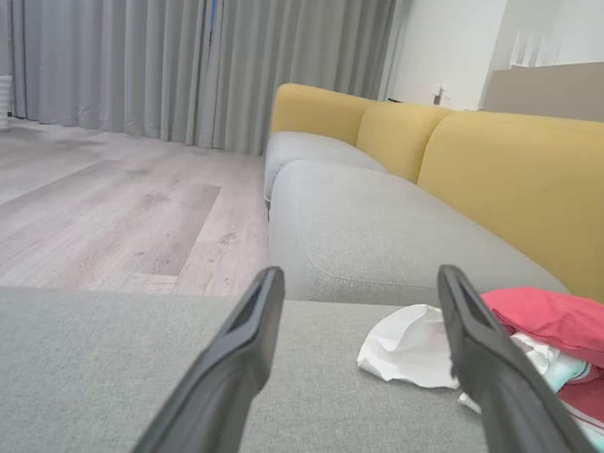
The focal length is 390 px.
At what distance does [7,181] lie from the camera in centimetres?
185.6

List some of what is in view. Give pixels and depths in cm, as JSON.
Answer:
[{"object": "yellow sofa backrest", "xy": [588, 198], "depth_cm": 74.4}]

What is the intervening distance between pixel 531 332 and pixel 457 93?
80.28 inches

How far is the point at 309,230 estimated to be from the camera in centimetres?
78.6

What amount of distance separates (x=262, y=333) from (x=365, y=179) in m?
1.227

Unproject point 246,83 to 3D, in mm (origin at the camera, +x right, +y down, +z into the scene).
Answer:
(-467, -1236, 3516)

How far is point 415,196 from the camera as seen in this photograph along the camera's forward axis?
117.8 cm

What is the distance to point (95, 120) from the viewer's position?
11.538ft

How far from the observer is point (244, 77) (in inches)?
137.81

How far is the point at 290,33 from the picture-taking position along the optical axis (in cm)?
342.2

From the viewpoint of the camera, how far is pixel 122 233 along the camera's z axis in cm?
150.1

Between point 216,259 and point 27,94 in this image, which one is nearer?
point 216,259

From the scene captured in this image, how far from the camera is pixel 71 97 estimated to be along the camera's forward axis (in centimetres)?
345.0

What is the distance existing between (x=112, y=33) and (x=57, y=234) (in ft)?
8.441

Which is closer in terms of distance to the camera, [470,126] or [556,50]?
[470,126]

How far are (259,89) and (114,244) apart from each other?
2.485 m

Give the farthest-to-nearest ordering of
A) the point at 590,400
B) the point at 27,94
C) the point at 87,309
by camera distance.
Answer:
1. the point at 27,94
2. the point at 87,309
3. the point at 590,400

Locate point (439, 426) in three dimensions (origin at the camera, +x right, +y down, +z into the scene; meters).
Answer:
(0.097, 0.142, 0.257)
